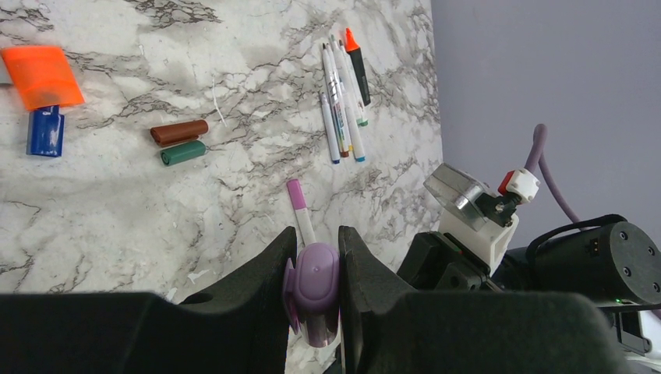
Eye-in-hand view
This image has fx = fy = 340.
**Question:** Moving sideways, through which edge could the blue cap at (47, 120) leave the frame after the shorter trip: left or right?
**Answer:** left

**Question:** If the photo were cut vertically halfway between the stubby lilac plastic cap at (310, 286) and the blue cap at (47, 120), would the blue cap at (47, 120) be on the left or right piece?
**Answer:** left

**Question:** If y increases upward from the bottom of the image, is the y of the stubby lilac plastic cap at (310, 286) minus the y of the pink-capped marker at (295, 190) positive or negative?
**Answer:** negative

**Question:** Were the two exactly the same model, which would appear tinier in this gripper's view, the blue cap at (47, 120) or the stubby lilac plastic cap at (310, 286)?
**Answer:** the blue cap

